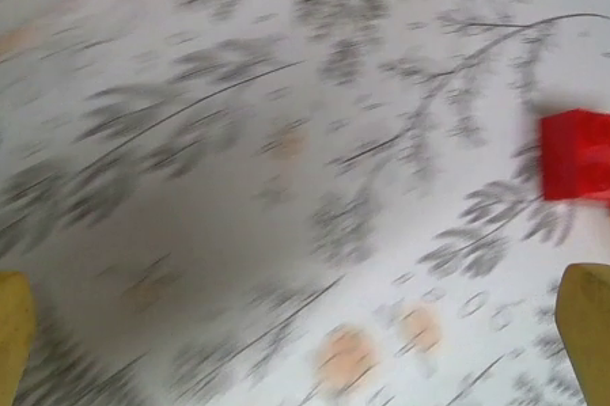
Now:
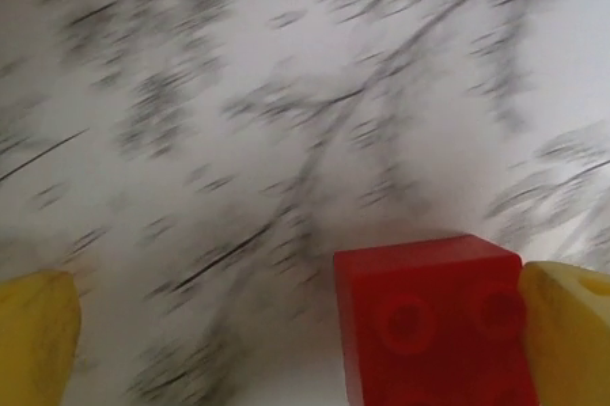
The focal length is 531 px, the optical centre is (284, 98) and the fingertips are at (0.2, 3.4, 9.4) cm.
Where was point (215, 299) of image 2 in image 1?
[364, 173]
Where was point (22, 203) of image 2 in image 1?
[263, 94]
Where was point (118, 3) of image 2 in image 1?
out of view
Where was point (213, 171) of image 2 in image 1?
[371, 99]
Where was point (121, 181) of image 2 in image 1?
[319, 94]
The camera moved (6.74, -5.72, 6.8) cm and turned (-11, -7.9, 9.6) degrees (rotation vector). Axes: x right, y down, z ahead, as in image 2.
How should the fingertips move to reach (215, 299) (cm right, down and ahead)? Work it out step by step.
In image 1: (364, 173)
Lens distortion: small
With the camera's turn undone = (364, 173) rotated by (11, 7.9, -9.6) degrees = (443, 51)
Parallax in y = 51 − 299 = -248 px
Pixels from centre = 51 − 98 = -47 px
Depth = (focal length × move down − pixels from centre × move ahead) / parallax = (531 × (-5.72) − (-47) × 6.8) / (-248) = (-3037.32 − (-319.6)) / (-248) = -2717.72 / (-248) = 11.0 cm
Right of the camera = (x − centre x) × depth / focal length = (215 − 284) × 11.0 / 531 = -1.4 cm
Down from the camera = (y − centre y) × depth / focal length = (299 − 98) × 11.0 / 531 = 4.2 cm
From the fingertips = (right, down, depth) − fingertips = (-1.4, 4.2, 11.0) − (0.2, 3.4, 9.4) = (-1.6, 0.8, 1.6) cm
Would closing now pinch that exact spot? maybe
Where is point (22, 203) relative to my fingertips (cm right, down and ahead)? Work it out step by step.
In image 1: (263, 94)
Lens distortion: small
With the camera's turn undone = (263, 94) rotated by (11, 7.9, -9.6) degrees = (327, -12)
Parallax in x = 327 − 22 = 305 px
Pixels from centre = 327 − 284 = 43 px
Depth = (focal length × move right − pixels from centre × move ahead) / parallax = (531 × 6.74 − 43 × 6.8) / 305 = (3578.94 − 292.4) / 305 = 3286.54 / 305 = 10.8 cm
Right of the camera = (x − centre x) × depth / focal length = (22 − 284) × 10.8 / 531 = -5.3 cm
Down from the camera = (y − centre y) × depth / focal length = (203 − 98) × 10.8 / 531 = 2.1 cm
From the fingertips = (right, down, depth) − fingertips = (-5.3, 2.1, 10.8) − (0.2, 3.4, 9.4) = (-5.5, -1.3, 1.4) cm
Would closing now pinch that exact spot? no
